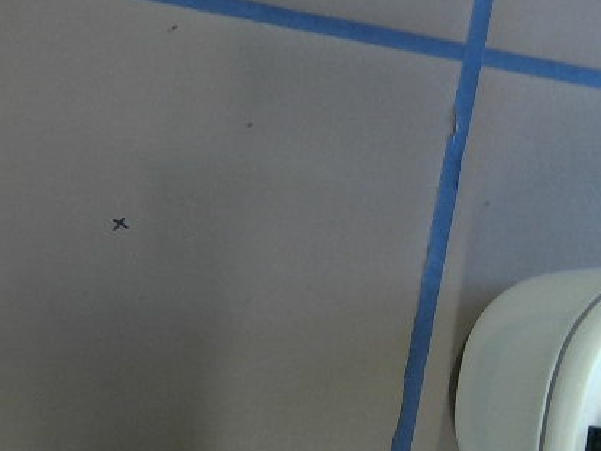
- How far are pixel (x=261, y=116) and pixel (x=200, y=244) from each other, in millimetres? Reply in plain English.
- Measured point to point, pixel (x=261, y=116) and pixel (x=200, y=244) are 75 mm apart.
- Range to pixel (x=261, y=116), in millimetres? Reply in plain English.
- The camera sees pixel (x=261, y=116) at a depth of 360 mm.
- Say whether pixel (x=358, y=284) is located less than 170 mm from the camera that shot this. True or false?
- False
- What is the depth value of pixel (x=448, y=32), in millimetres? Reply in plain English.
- Relative to the camera, pixel (x=448, y=32) sits at a depth of 369 mm.
